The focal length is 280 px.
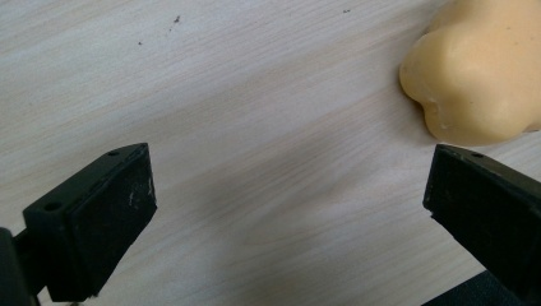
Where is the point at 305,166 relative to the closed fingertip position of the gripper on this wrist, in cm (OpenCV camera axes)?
(0.6, 0.4, 1.8)

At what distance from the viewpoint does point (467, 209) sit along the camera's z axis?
7.4cm

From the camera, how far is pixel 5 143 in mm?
117

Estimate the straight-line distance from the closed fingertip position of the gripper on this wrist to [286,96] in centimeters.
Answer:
3.3

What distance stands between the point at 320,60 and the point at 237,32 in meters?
0.040

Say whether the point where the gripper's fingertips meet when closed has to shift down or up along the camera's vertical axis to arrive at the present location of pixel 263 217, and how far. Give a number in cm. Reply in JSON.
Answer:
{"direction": "down", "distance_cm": 2.8}

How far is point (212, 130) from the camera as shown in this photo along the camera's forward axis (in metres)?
0.125

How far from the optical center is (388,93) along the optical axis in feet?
0.434

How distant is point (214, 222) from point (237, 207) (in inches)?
0.49

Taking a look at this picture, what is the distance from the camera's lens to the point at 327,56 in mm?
129

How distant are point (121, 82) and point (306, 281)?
12.4 cm

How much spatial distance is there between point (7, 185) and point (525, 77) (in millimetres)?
210

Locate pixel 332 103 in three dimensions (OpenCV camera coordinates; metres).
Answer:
(0.029, -0.023, 0.130)

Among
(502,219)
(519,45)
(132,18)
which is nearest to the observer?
(502,219)

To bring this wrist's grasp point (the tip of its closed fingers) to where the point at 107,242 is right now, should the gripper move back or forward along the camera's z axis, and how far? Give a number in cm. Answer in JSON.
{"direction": "back", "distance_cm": 4.6}

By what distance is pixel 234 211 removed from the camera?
0.127 metres

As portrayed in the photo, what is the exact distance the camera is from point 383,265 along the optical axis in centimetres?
13.5

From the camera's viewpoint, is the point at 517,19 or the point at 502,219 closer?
the point at 502,219

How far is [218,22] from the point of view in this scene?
12.4cm

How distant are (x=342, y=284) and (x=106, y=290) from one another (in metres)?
0.108

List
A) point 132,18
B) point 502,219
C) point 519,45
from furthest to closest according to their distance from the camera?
1. point 132,18
2. point 519,45
3. point 502,219

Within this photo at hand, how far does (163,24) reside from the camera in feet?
0.400

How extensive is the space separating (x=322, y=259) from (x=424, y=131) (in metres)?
0.079

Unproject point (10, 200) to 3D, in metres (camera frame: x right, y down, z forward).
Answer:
(-0.111, 0.020, 0.118)

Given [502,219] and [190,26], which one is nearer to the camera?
[502,219]

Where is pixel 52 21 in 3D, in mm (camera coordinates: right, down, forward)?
(-93, -57, 118)
